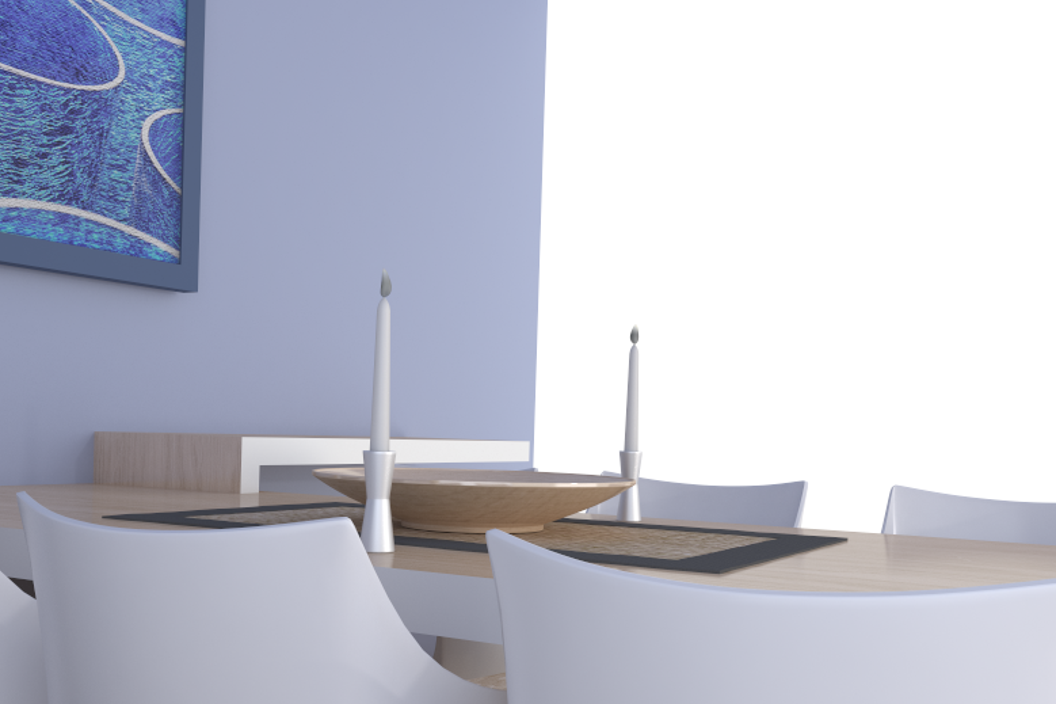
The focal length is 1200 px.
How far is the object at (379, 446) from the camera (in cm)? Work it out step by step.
Edge pixels: (382, 272), (377, 553)
Real span ≈ 34.5 cm
Apparent span = √((382 − 377)² + (553 − 272)²) = 281 px
Depth = focal length × real span ÷ apparent span = 1200 × 34.5 ÷ 281 = 147.3 cm
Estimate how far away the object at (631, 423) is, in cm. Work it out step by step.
Edge pixels: (634, 325), (630, 520)
Real span ≈ 34.5 cm
Apparent span = √((634 − 630)² + (520 − 325)²) = 195 px
Depth = focal length × real span ÷ apparent span = 1200 × 34.5 ÷ 195 = 212.3 cm
